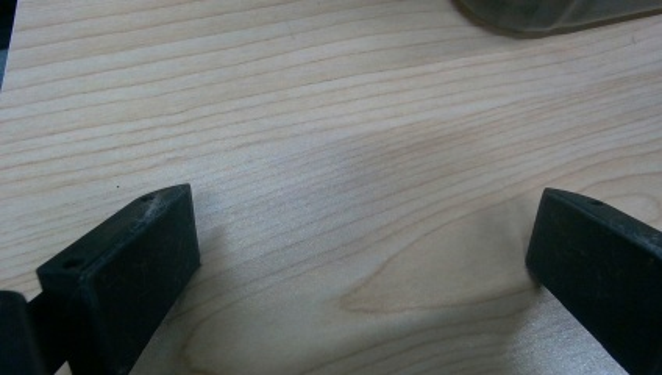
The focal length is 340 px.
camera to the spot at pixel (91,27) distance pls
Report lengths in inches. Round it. ~5 inches.
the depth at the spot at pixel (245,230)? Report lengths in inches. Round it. ~4 inches.
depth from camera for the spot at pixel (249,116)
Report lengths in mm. ~118 millimeters.
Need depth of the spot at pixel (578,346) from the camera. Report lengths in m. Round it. ~0.09 meters.
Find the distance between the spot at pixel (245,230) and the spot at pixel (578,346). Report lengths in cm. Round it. ~10 centimeters.
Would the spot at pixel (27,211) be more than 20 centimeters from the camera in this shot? No.
